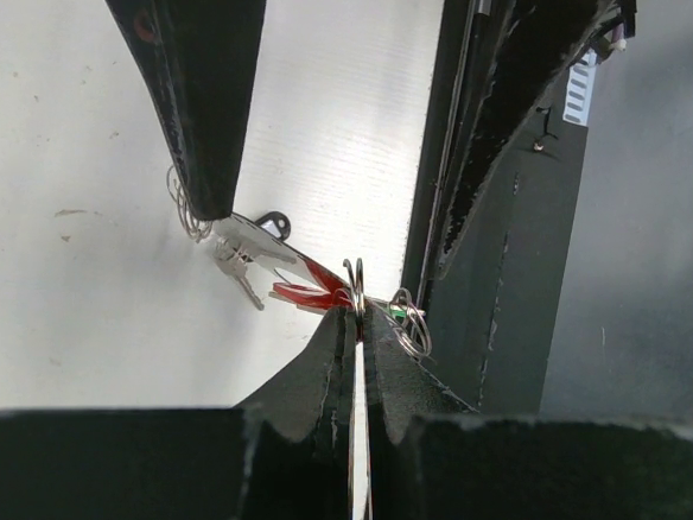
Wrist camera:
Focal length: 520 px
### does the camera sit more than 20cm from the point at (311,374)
No.

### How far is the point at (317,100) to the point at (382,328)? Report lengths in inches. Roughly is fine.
About 11in.

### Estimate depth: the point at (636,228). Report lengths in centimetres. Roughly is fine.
48cm or so.

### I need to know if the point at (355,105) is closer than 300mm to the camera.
No.

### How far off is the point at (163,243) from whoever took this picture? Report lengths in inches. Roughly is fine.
The depth is 14in.

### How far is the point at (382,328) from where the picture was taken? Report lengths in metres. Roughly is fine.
0.12m.

